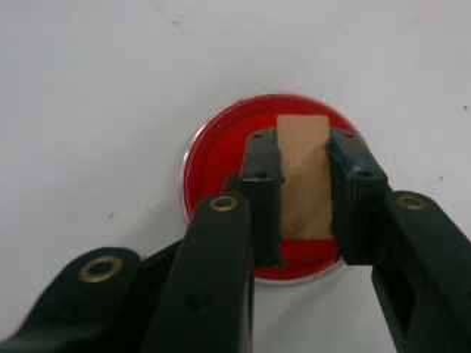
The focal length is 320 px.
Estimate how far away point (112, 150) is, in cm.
13.9
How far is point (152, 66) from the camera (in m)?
0.151
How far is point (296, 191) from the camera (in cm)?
9.5
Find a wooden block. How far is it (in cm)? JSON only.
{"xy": [302, 128], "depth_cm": 9.7}
